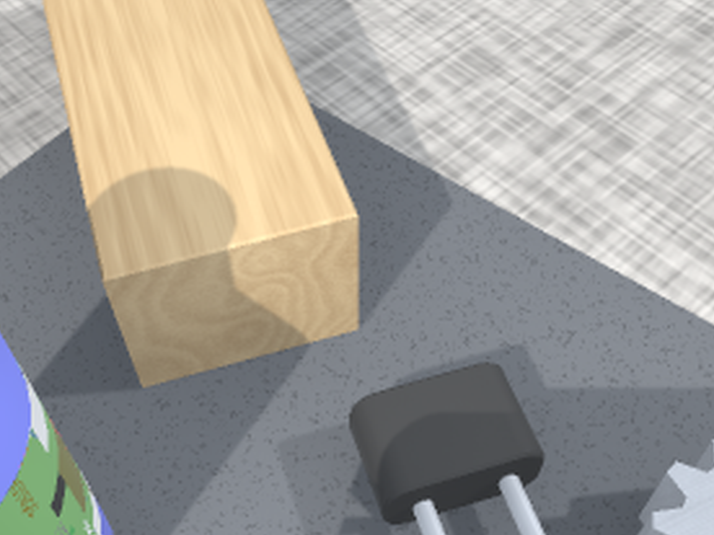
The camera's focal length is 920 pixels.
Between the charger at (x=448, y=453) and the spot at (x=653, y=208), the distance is 103 mm.
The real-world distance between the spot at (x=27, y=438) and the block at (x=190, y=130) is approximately 92 mm.
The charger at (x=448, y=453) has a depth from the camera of 187 mm.
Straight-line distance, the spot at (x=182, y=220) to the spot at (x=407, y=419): 63 mm.
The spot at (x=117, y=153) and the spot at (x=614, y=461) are 130 mm apart.
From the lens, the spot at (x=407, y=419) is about 191 mm away.
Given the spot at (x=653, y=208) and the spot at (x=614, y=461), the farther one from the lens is the spot at (x=653, y=208).
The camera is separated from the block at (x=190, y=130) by 209 mm.
